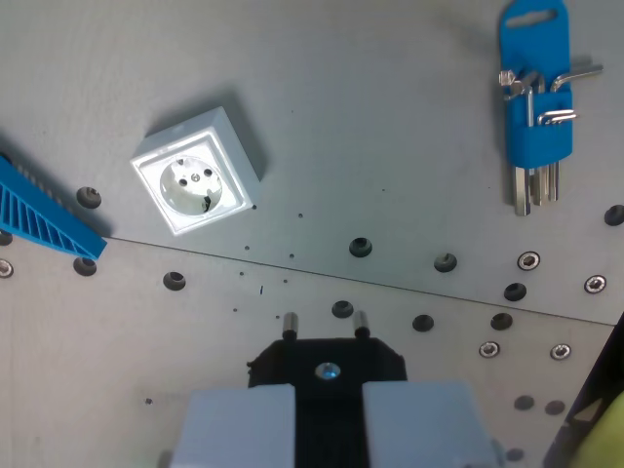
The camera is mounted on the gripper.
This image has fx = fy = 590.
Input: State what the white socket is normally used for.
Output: Plugging in electrical devices.
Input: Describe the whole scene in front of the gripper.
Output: A grey work surface with round holes and a seam running across it holds a white power socket and a blue holder with metal hex keys. Part of a blue ribbed object shows at the left edge, and something yellow-green and black is at the lower right. The gripper is visible at the bottom of the view.
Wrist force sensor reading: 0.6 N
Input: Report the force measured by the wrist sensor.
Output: The wrist force sensor reads 0.6 N.
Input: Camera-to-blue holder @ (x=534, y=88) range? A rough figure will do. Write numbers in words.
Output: Forty centimetres.
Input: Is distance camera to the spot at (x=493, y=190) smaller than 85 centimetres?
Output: Yes.
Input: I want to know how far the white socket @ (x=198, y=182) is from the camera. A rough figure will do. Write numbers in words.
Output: Forty-one centimetres.
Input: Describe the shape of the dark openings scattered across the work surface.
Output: They are round.
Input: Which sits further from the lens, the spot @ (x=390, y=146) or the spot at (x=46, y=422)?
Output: The spot at (x=46, y=422).
